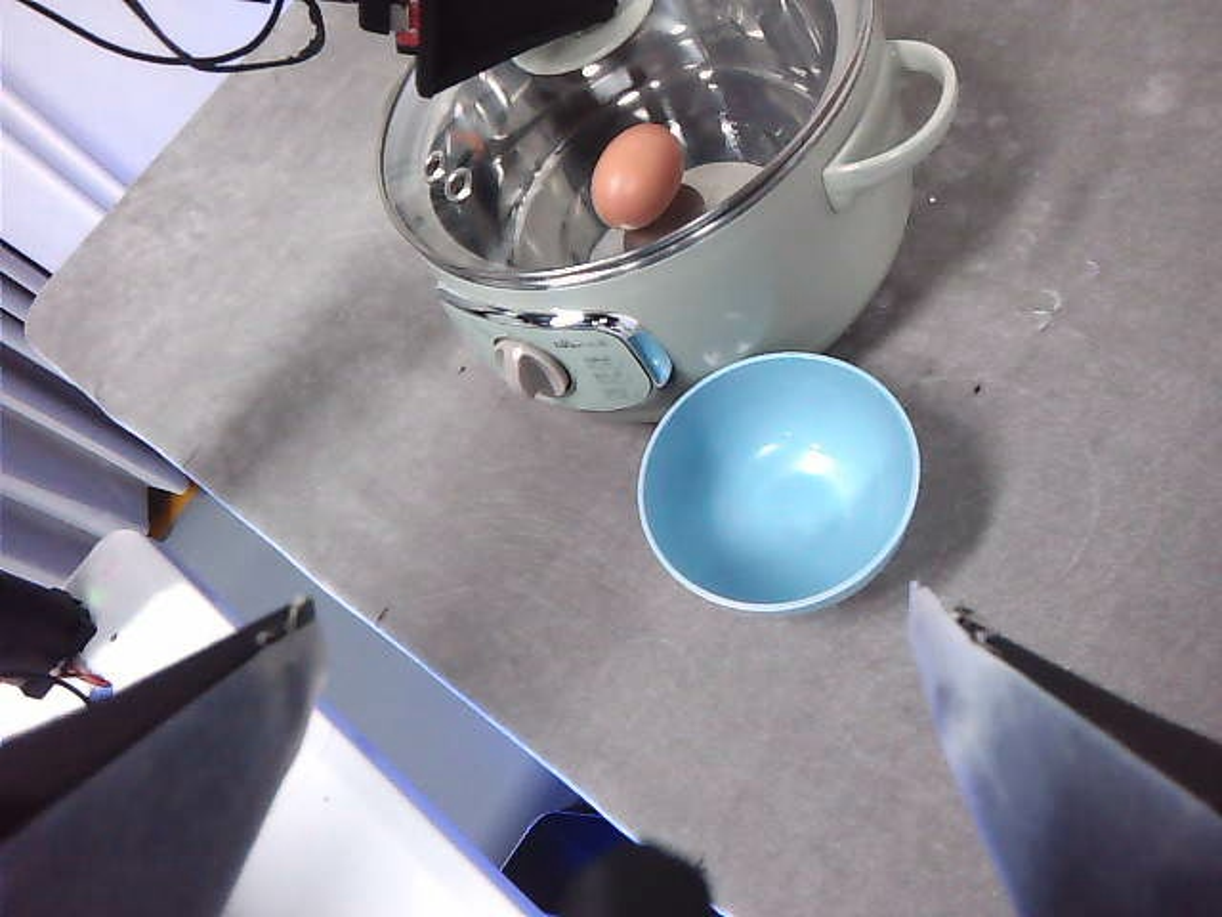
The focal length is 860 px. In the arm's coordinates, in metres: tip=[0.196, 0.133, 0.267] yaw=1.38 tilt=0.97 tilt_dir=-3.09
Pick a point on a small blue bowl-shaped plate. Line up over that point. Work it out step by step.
Small blue bowl-shaped plate: pixel (779, 478)
Going straight down, the gripper lands at: (834, 852)
Offset right in the image ≈ -0.005 m
Offset up in the image ≈ 0.162 m
Image right, in the arm's axes = (cos(yaw), sin(yaw)) = (cos(1.38), sin(1.38)) = (0.190, 0.982)
Image up, in the arm's axes = (-sin(yaw), cos(yaw)) = (-0.982, 0.190)
Move = offset right * image right + offset up * image up = -0.005 * (0.190, 0.982) + 0.162 * (-0.982, 0.190) = (-0.160, 0.026) m
Target = tip + move = (0.196, 0.133) + (-0.160, 0.026) = (0.036, 0.159) m
Length of the move = sqrt((-0.160)^2 + 0.026^2) = 0.162 m
Lined up before the move (within 0.02 m)? 0.162 >= 0.02, so no
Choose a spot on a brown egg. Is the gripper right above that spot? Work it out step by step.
Brown egg: pixel (638, 174)
Going straight down, the gripper lands at: (834, 852)
Offset right in the image ≈ -0.048 m
Offset up in the image ≈ 0.298 m
Image right, in the arm's axes = (cos(yaw), sin(yaw)) = (cos(1.38), sin(1.38)) = (0.190, 0.982)
Image up, in the arm's axes = (-sin(yaw), cos(yaw)) = (-0.982, 0.190)
Move = offset right * image right + offset up * image up = -0.048 * (0.190, 0.982) + 0.298 * (-0.982, 0.190) = (-0.302, 0.009) m
Target = tip + move = (0.196, 0.133) + (-0.302, 0.009) = (-0.106, 0.142) m
Length of the move = sqrt((-0.302)^2 + 0.009^2) = 0.302 m
Lined up (within 0.02 m)? 0.302 >= 0.02, so no
